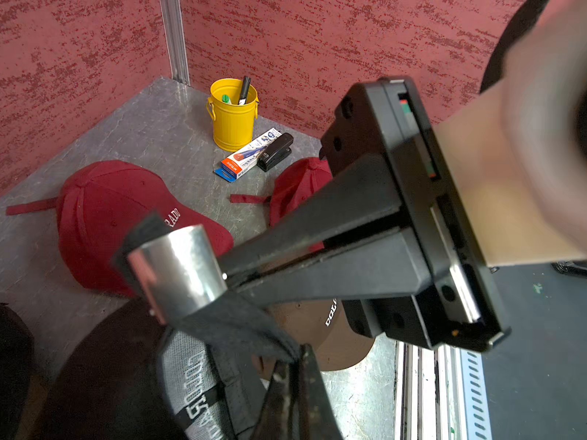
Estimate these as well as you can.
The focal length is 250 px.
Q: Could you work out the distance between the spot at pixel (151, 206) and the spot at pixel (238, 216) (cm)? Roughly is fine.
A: 17cm
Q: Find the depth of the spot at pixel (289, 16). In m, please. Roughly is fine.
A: 0.55m
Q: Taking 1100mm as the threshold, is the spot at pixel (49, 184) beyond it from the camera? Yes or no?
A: no
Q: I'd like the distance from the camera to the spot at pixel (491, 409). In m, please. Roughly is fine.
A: 0.40m
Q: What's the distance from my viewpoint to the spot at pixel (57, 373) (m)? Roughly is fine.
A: 0.31m
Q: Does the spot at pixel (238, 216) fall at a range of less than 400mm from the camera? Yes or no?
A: no
